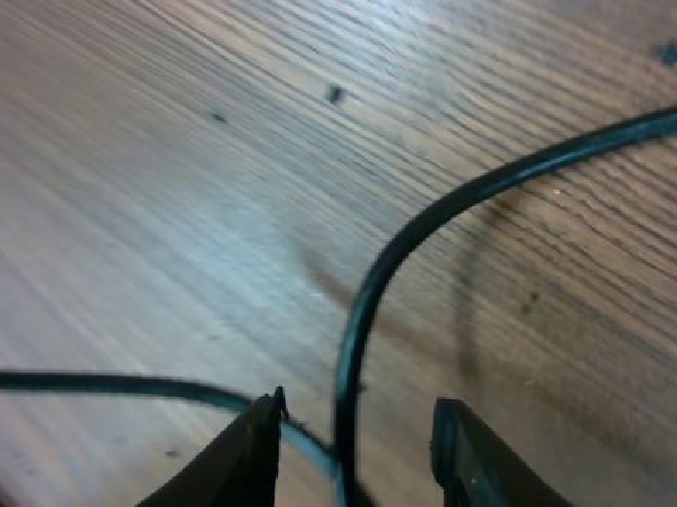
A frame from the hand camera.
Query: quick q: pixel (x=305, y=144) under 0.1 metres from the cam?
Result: no
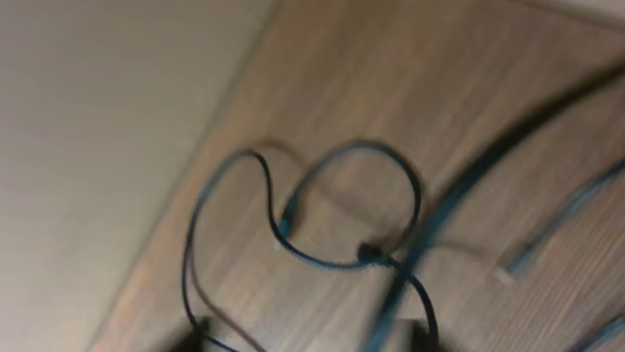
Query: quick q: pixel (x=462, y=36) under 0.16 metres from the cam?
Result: no
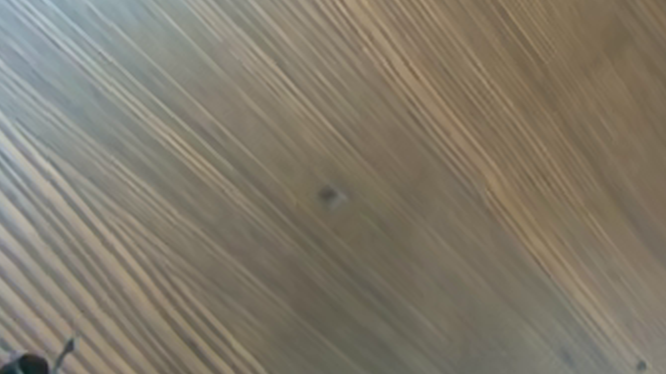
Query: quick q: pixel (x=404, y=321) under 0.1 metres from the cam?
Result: no
